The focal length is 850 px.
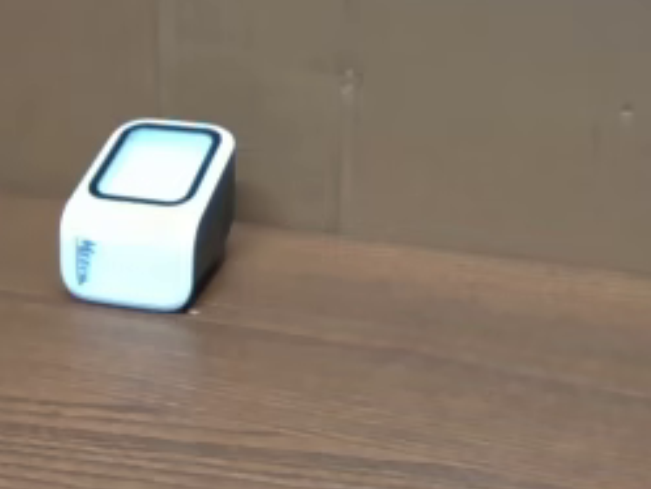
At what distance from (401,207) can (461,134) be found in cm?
7.2

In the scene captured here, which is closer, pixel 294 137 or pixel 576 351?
pixel 576 351

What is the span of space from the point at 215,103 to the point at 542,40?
0.242m

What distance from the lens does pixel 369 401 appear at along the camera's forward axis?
449mm

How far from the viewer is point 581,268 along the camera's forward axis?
611 millimetres

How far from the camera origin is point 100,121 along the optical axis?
679 mm

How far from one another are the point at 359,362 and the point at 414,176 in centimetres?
18.5

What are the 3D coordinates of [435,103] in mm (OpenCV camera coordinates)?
(77, -98, 597)

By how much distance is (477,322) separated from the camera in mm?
533

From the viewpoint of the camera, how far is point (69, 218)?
0.523 m

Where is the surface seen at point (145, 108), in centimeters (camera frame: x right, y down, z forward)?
(-14.1, -10.6, 66.3)

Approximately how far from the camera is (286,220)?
0.665 metres

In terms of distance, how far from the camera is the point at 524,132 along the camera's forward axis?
58.6 centimetres

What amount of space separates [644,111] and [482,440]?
0.265 m

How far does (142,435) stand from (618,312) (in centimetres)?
31.5

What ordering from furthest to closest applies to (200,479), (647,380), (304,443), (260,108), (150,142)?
(260,108)
(150,142)
(647,380)
(304,443)
(200,479)

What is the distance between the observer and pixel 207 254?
554 mm

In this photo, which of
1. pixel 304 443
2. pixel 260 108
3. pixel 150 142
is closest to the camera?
pixel 304 443

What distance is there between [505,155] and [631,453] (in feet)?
0.810

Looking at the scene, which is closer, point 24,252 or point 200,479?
point 200,479

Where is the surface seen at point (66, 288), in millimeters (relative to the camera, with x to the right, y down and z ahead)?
(-171, 29, 557)

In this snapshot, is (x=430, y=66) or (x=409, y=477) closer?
(x=409, y=477)

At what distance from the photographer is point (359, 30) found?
0.593 metres
